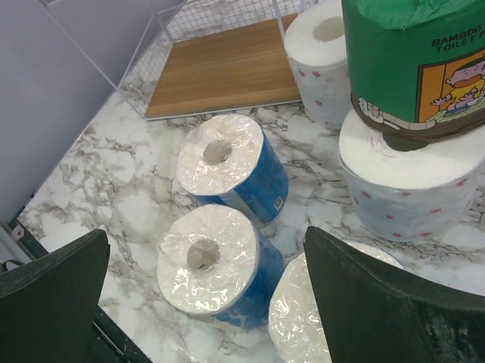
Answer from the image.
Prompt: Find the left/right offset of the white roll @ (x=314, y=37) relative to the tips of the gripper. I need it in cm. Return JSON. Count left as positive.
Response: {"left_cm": -11.7}

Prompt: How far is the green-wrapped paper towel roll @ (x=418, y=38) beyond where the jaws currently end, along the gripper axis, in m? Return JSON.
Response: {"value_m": 0.107}

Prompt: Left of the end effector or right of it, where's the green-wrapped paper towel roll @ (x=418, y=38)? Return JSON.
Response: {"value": "right"}

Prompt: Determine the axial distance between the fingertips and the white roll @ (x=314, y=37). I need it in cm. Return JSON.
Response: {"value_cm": 29.6}

